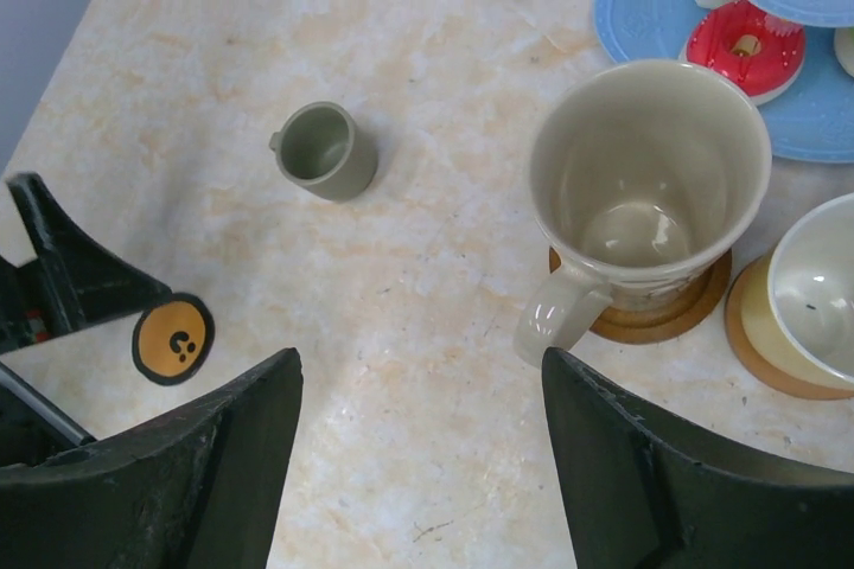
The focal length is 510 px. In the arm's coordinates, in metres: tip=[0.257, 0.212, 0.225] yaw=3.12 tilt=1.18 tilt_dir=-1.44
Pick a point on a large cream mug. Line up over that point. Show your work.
Large cream mug: pixel (650, 162)
Spot straight below the gripper: (532, 403)
Gap right in the image ≈ 0.080 m
Gap up in the image ≈ 0.119 m
Image right, in the arm's axes = (cos(yaw), sin(yaw)) = (cos(3.12), sin(3.12)) = (-1.000, 0.022)
Image up, in the arm's axes = (-sin(yaw), cos(yaw)) = (-0.022, -1.000)
Move = gap right × image right + gap up × image up = 0.080 × (-1.000, 0.022) + 0.119 × (-0.022, -1.000) = (-0.083, -0.117) m
Goal = tip + move = (0.257, 0.212) + (-0.083, -0.117) = (0.174, 0.095) m
Distance to move = √((-0.083)² + (-0.117)²) = 0.143 m
Lined up before the move (within 0.02 m)? 0.143 ≥ 0.02, so no
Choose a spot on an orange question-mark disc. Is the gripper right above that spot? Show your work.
Orange question-mark disc: pixel (174, 328)
Spot straight below the gripper: (532, 403)
Gap right in the image ≈ -0.310 m
Gap up in the image ≈ 0.068 m
Image right, in the arm's axes = (cos(yaw), sin(yaw)) = (cos(3.12), sin(3.12)) = (-1.000, 0.022)
Image up, in the arm's axes = (-sin(yaw), cos(yaw)) = (-0.022, -1.000)
Move = gap right × image right + gap up × image up = -0.310 × (-1.000, 0.022) + 0.068 × (-0.022, -1.000) = (0.309, -0.075) m
Goal = tip + move = (0.257, 0.212) + (0.309, -0.075) = (0.566, 0.137) m
Distance to move = √(0.309² + (-0.075)²) = 0.318 m
Lined up (within 0.02 m)? 0.318 ≥ 0.02, so no
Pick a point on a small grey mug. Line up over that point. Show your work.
Small grey mug: pixel (325, 151)
Spot straight below the gripper: (532, 403)
Gap right in the image ≈ -0.156 m
Gap up in the image ≈ 0.204 m
Image right, in the arm's axes = (cos(yaw), sin(yaw)) = (cos(3.12), sin(3.12)) = (-1.000, 0.022)
Image up, in the arm's axes = (-sin(yaw), cos(yaw)) = (-0.022, -1.000)
Move = gap right × image right + gap up × image up = -0.156 × (-1.000, 0.022) + 0.204 × (-0.022, -1.000) = (0.152, -0.207) m
Goal = tip + move = (0.257, 0.212) + (0.152, -0.207) = (0.409, 0.005) m
Distance to move = √(0.152² + (-0.207)²) = 0.257 m
Lined up before the move (within 0.02 m)? 0.257 ≥ 0.02, so no
